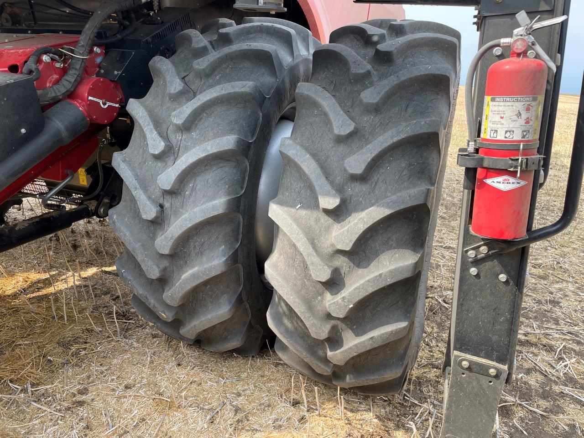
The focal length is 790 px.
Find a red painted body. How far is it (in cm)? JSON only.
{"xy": [500, 199], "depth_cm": 198.1}
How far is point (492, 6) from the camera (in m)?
1.99
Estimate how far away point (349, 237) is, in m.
2.27
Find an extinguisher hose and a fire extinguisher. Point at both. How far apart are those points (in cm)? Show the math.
Extinguisher hose: at (470, 87), depth ≈ 202.0 cm
Fire extinguisher: at (510, 134), depth ≈ 193.7 cm
Offset across the image ≈ 15.1 cm
Depth offset = 202.0 - 193.7 = 8.3 cm
Distance = sqrt(offset across the image^2 + depth offset^2) = sqrt(15.1^2 + 8.3^2) = 17.2 cm
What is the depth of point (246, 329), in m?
2.85
